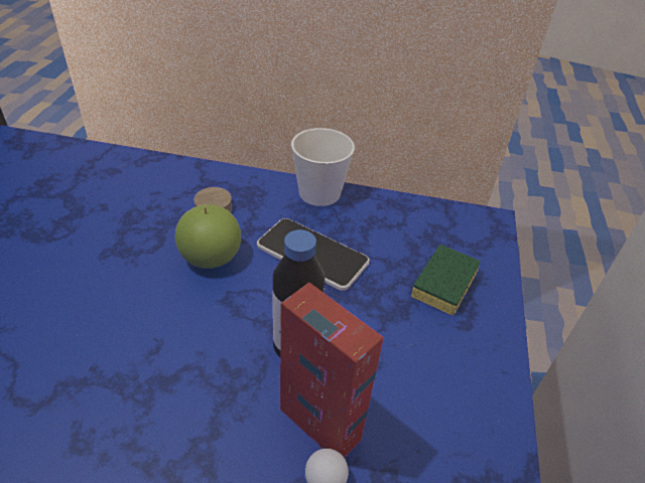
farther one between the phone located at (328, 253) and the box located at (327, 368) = the phone
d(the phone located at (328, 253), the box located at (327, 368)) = 11.7 in
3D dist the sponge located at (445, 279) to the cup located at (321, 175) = 8.9 in
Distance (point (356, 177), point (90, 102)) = 23.2 in
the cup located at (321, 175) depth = 30.0 in
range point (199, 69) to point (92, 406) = 27.8 in
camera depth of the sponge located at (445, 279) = 26.9 in
